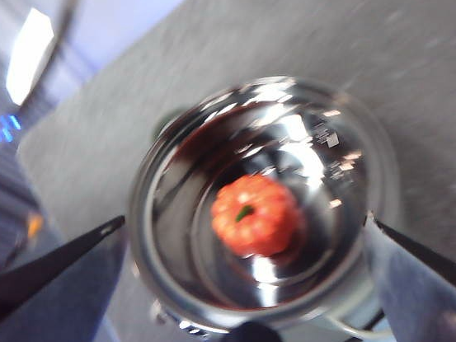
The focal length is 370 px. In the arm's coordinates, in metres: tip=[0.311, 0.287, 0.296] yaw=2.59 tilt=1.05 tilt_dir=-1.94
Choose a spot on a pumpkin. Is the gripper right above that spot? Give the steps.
Pumpkin: at (254, 213)
Where the gripper would land: (309, 324)
Offset right in the image ≈ -0.043 m
Offset up in the image ≈ 0.099 m
Image right, in the arm's axes = (cos(yaw), sin(yaw)) = (cos(2.59), sin(2.59)) = (-0.852, 0.524)
Image up, in the arm's axes = (-sin(yaw), cos(yaw)) = (-0.524, -0.852)
Move = offset right × image right + offset up × image up = -0.043 × (-0.852, 0.524) + 0.099 × (-0.524, -0.852) = (-0.015, -0.107) m
Target = tip + move = (0.311, 0.287) + (-0.015, -0.107) = (0.296, 0.180) m
Distance to move = √((-0.015)² + (-0.107)²) = 0.108 m
Lined up (within 0.02 m)? 0.108 ≥ 0.02, so no
